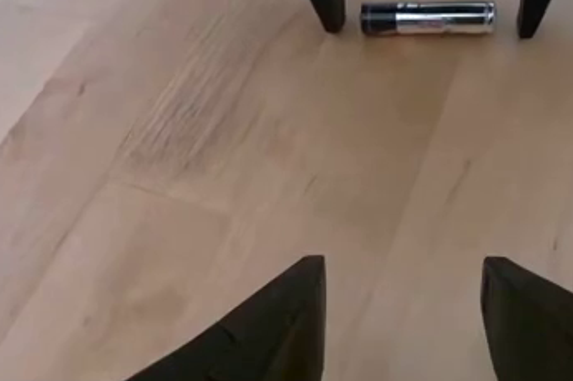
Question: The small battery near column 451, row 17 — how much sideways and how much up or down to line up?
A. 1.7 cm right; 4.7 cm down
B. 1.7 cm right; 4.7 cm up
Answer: B

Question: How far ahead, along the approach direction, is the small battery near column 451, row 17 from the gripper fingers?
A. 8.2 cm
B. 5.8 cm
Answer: A

